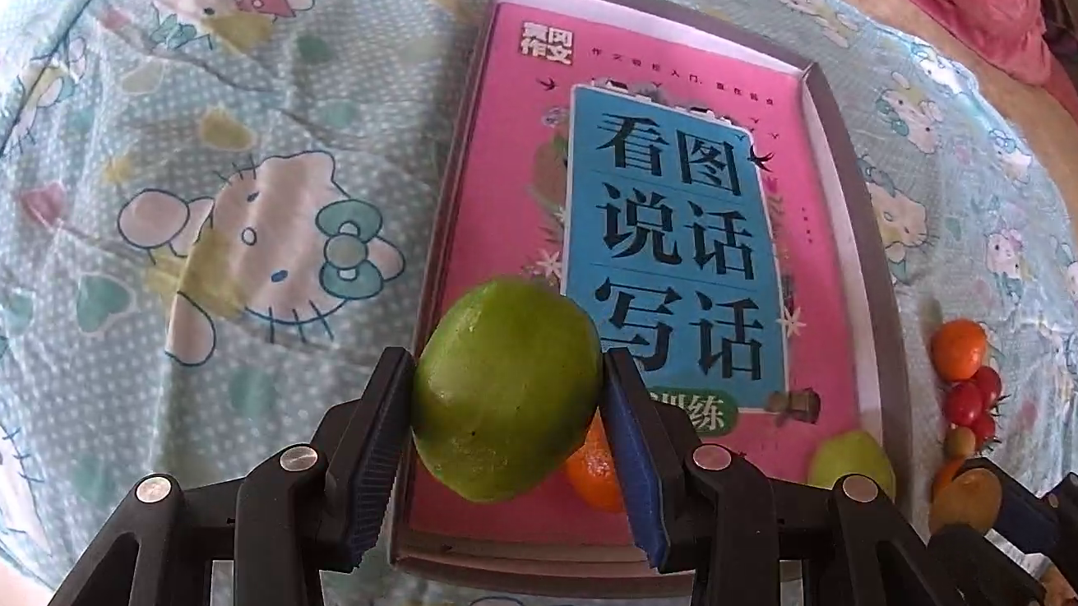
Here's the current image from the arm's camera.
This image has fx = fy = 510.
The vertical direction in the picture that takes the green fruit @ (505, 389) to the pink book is up.
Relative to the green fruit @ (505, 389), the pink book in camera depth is farther.
